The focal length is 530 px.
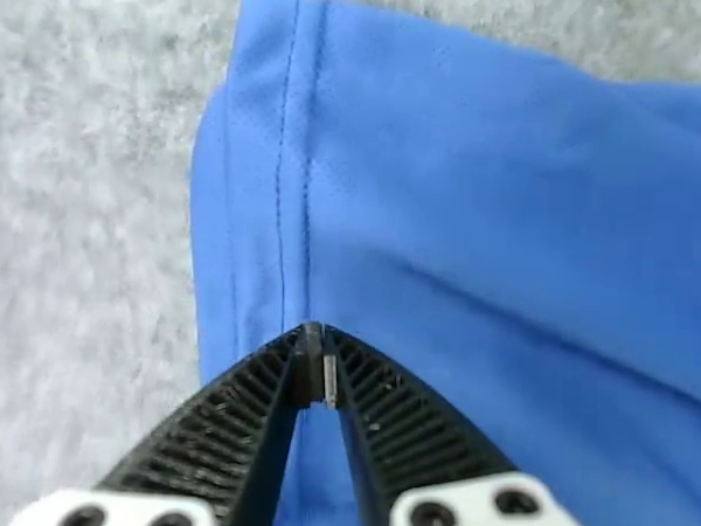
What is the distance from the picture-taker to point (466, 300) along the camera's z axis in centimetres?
14.1

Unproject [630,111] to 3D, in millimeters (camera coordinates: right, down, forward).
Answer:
(70, -38, 133)

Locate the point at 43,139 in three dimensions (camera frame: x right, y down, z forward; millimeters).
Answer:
(-78, -31, 135)

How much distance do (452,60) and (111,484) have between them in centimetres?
11.5

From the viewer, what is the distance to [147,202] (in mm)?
139

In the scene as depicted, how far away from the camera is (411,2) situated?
0.443 ft

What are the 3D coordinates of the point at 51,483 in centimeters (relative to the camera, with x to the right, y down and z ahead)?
(-8.5, 6.3, 15.3)

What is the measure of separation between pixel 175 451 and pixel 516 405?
0.093 metres

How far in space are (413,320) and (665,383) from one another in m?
0.069

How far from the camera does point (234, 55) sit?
0.132 meters

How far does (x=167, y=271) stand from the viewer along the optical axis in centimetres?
14.3

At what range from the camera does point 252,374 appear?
11.0 cm

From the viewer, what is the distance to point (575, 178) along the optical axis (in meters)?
0.136

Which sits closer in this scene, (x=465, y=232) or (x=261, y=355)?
(x=261, y=355)

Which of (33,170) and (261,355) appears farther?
(33,170)

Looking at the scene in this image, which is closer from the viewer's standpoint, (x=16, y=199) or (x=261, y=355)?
(x=261, y=355)

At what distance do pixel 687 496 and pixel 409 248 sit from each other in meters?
0.103

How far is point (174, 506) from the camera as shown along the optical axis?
0.237 feet

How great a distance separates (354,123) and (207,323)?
0.066 meters

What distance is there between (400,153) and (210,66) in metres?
0.053

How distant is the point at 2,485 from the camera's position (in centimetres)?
15.2
